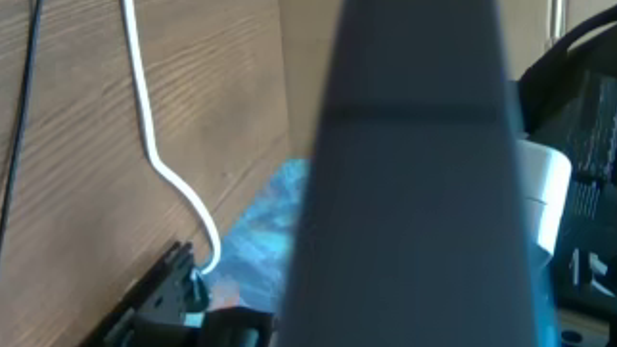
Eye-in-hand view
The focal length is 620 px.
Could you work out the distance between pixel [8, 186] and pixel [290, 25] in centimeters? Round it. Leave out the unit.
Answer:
61
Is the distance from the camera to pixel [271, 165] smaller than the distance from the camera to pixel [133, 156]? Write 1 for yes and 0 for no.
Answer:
0
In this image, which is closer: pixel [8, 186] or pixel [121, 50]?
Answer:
pixel [8, 186]
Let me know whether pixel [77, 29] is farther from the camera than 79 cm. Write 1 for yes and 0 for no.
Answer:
0
